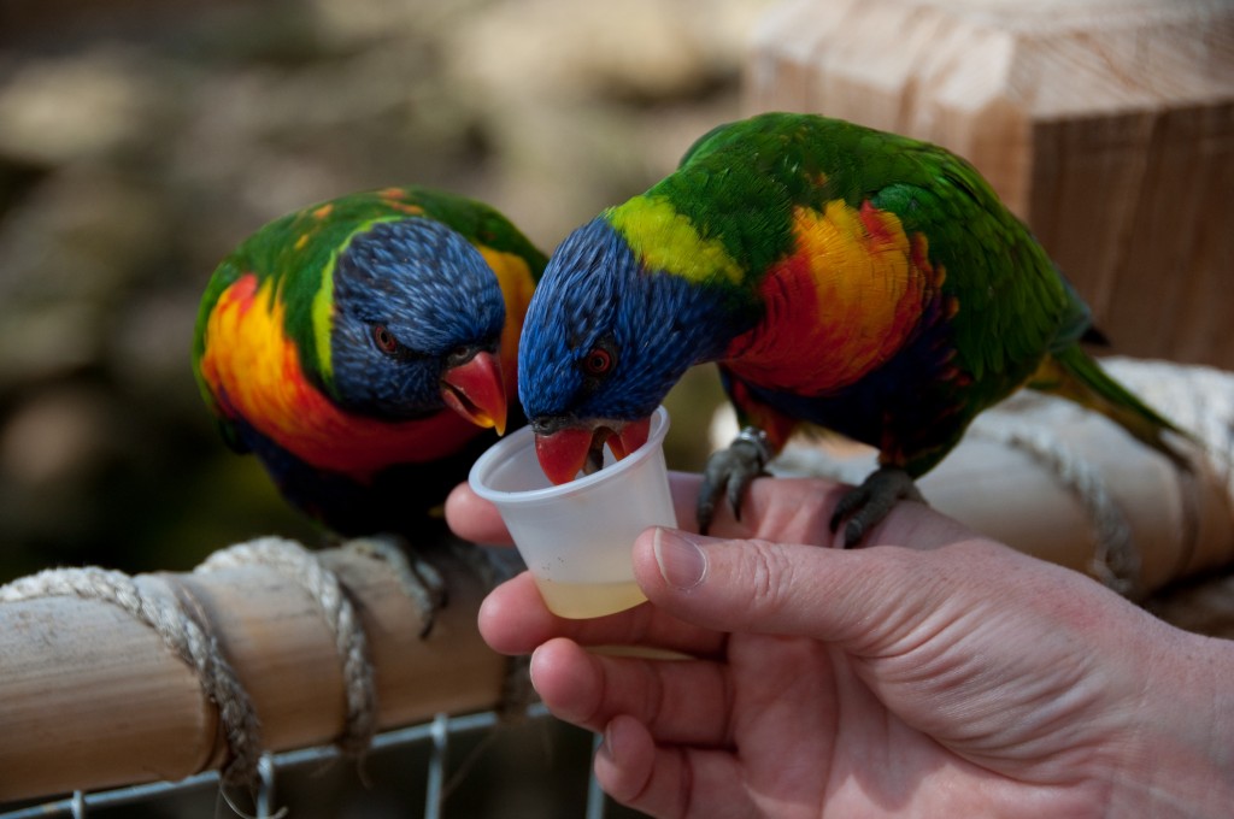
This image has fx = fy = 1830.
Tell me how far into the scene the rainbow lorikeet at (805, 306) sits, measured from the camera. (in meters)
Approx. 0.394 meters.

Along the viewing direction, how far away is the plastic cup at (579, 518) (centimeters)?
Approx. 37.0 centimeters.

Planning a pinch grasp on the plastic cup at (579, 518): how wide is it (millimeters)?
Approx. 47 millimeters.

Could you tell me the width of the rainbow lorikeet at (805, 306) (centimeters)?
Approx. 9.4 centimeters.

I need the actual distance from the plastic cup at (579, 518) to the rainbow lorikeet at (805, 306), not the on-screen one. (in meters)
Approx. 0.069 meters.

